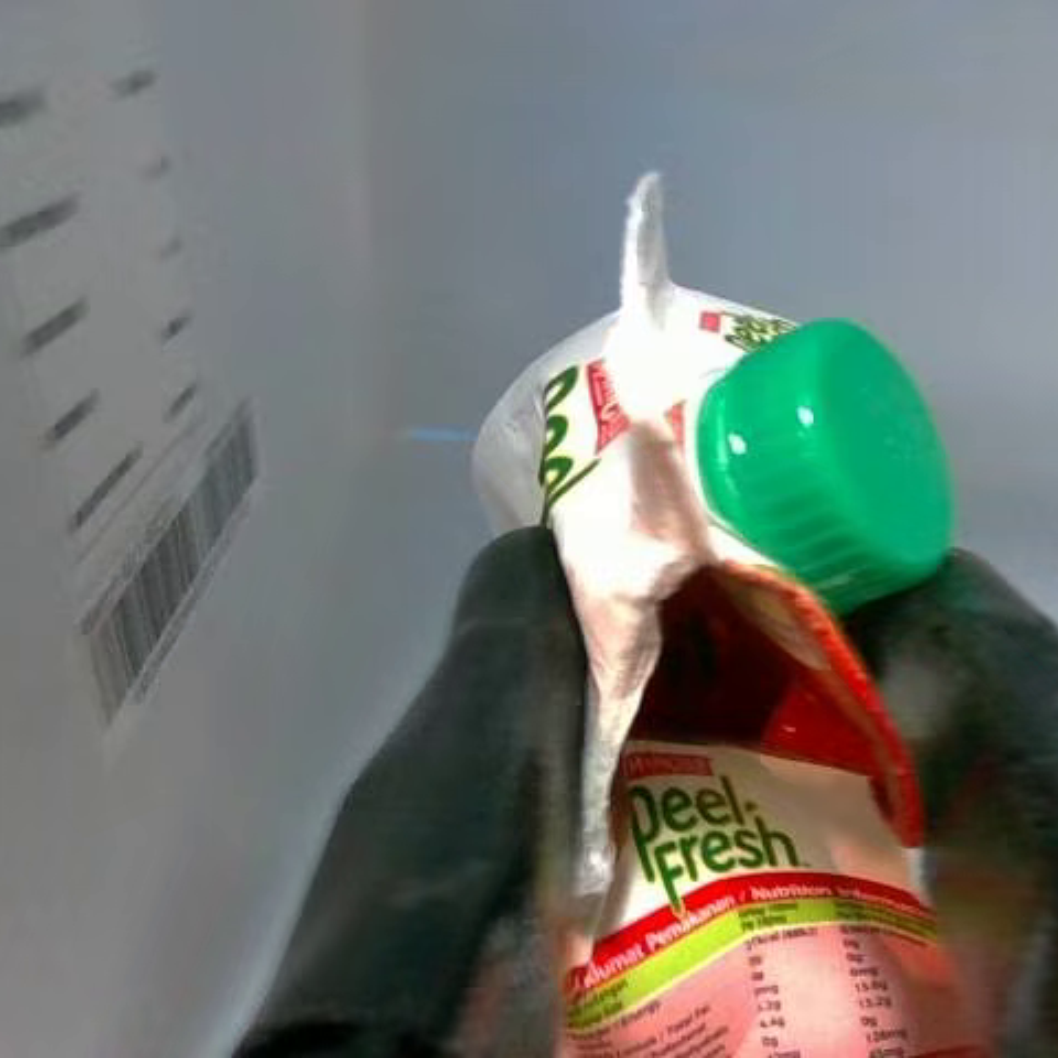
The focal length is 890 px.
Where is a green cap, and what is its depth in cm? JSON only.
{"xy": [825, 455], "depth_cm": 7.1}
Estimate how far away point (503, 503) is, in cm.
10.6
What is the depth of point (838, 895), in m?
0.09
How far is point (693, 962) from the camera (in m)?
0.08
